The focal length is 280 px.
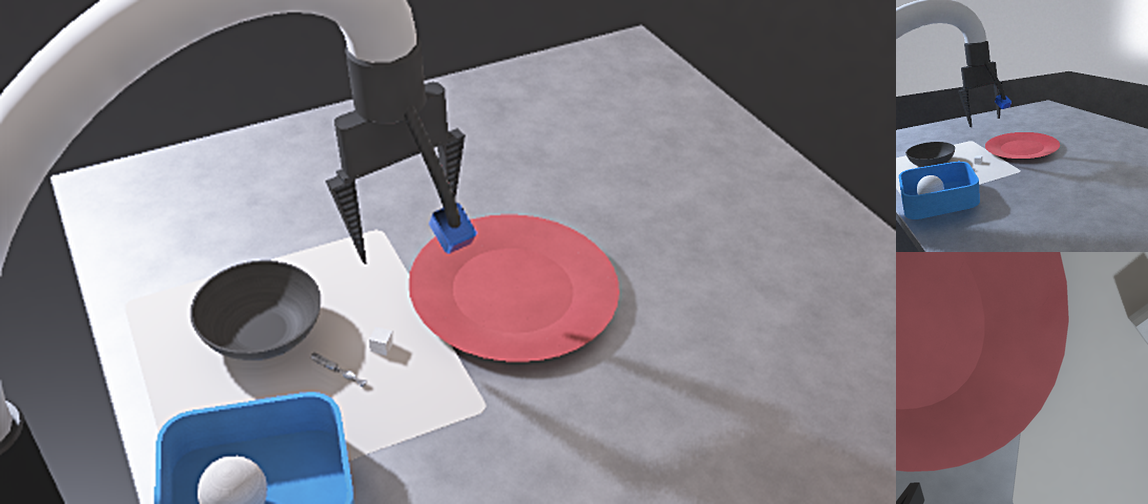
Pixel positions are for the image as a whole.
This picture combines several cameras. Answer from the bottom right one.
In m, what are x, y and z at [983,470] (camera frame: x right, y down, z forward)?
(-0.034, 0.083, 0.256)

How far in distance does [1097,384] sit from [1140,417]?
46mm

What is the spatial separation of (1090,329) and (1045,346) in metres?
0.03

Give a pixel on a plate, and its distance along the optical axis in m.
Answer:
(960, 352), 0.200 m

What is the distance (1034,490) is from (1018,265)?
0.647 ft

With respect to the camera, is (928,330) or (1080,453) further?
(1080,453)

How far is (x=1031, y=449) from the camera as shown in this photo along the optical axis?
0.24m

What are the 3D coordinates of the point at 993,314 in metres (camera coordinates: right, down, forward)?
(-0.018, -0.041, 0.183)

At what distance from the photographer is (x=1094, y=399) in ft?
0.69

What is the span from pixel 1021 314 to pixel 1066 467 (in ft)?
0.47

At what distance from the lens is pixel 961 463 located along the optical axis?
0.764 feet

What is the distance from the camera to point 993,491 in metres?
0.27

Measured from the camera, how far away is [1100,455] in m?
0.23

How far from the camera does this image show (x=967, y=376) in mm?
209

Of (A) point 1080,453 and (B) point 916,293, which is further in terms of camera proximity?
(A) point 1080,453

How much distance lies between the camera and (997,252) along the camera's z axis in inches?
6.40

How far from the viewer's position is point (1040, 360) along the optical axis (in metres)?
0.19
